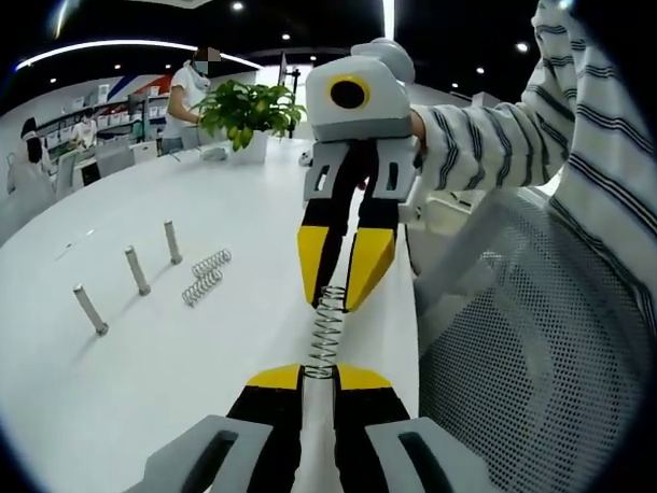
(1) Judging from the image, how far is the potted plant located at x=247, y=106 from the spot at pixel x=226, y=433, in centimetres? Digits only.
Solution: 79.3
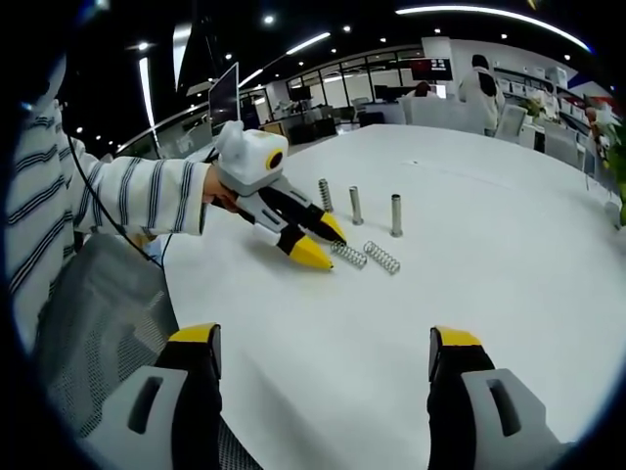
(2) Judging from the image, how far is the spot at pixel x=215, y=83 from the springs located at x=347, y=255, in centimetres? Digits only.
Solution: 80.6
